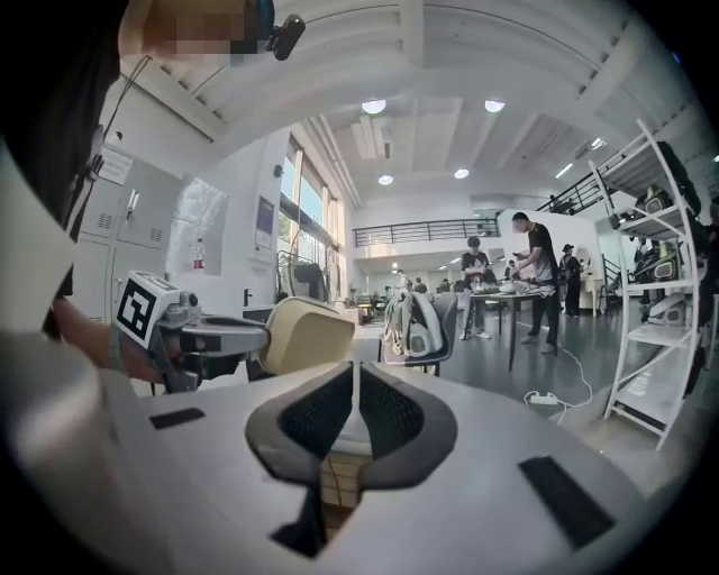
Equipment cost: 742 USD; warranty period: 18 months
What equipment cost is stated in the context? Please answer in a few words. 742 USD
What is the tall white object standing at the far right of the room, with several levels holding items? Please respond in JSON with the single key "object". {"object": "shelving unit"}
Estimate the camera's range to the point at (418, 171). 16.4 ft
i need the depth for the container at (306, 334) 0.7 ft
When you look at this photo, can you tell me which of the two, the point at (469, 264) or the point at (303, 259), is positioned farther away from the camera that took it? the point at (303, 259)
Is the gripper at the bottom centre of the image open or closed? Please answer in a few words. Closed, or nearly so
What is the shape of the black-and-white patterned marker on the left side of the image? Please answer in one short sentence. The marker is square.
